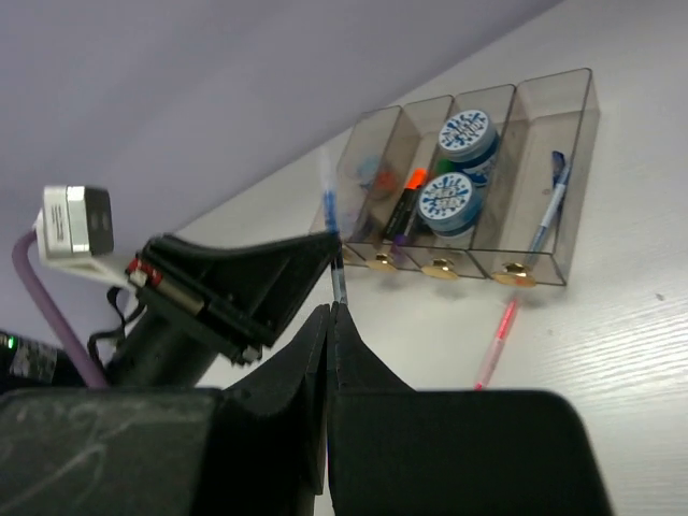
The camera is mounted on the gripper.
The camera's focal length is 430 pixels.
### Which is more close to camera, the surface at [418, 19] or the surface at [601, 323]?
The surface at [601, 323] is in front.

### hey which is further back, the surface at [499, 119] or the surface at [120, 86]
I'd go with the surface at [120, 86].

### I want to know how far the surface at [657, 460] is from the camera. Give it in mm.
The camera is 309 millimeters from the surface at [657, 460].

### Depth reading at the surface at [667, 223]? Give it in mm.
It's 381 millimeters away.

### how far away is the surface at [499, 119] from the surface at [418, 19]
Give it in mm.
Roughly 226 millimeters in a straight line.

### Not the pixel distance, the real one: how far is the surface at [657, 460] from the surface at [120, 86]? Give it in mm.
Approximately 824 millimeters.

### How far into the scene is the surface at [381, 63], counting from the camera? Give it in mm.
Looks like 676 millimeters.

